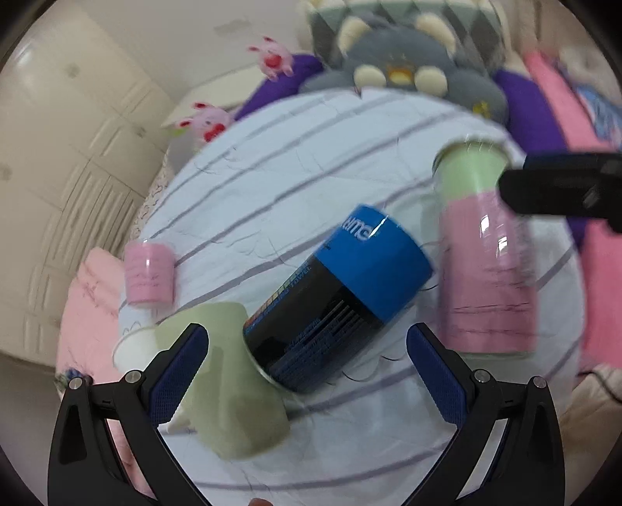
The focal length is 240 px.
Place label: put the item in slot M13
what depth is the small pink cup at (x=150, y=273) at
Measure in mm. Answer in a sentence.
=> It's about 209 millimetres away.
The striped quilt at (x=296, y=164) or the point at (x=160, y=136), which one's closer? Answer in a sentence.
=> It looks like the striped quilt at (x=296, y=164) is nearer.
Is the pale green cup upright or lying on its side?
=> lying on its side
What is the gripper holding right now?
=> The gripper isn't holding anything; its jaws are open.
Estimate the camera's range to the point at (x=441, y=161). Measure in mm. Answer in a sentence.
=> The point at (x=441, y=161) sits about 130 millimetres away.
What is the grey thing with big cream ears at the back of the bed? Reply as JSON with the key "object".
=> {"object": "plush toy"}
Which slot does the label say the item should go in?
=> slot M13
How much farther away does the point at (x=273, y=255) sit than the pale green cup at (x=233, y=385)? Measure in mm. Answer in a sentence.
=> It's 85 millimetres farther away.
